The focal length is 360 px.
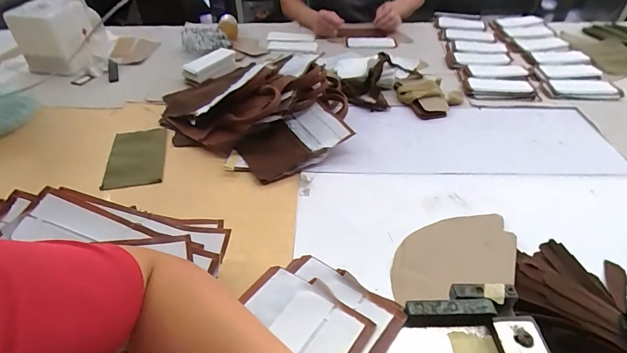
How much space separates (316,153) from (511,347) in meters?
0.499

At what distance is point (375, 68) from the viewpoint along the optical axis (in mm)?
913

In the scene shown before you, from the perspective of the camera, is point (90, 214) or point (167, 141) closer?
point (90, 214)

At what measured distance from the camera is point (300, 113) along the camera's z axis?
2.772ft

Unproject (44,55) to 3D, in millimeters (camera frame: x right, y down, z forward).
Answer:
(-745, -335, 999)

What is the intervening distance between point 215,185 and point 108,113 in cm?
39.4

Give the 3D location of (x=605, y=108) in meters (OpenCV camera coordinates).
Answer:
(0.688, -0.161, 0.853)

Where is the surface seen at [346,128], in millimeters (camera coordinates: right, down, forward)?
(72, -104, 778)

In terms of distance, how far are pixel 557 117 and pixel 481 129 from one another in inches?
7.86

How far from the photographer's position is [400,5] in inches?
47.41

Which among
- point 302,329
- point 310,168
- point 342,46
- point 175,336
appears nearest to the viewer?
point 175,336

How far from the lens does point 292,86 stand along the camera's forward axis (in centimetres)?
78.2

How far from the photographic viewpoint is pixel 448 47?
44.12 inches

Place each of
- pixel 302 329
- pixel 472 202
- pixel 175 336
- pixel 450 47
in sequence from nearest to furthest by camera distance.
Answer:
pixel 175 336 < pixel 302 329 < pixel 472 202 < pixel 450 47

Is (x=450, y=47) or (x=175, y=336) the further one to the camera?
(x=450, y=47)

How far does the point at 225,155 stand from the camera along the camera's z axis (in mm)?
765

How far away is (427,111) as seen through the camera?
2.834 feet

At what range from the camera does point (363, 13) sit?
147.2cm

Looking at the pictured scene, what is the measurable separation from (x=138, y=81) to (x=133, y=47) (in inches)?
11.62

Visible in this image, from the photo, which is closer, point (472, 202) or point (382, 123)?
point (472, 202)

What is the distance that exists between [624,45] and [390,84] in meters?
0.719

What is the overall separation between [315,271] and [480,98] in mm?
733

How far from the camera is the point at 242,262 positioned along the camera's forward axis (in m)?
0.547
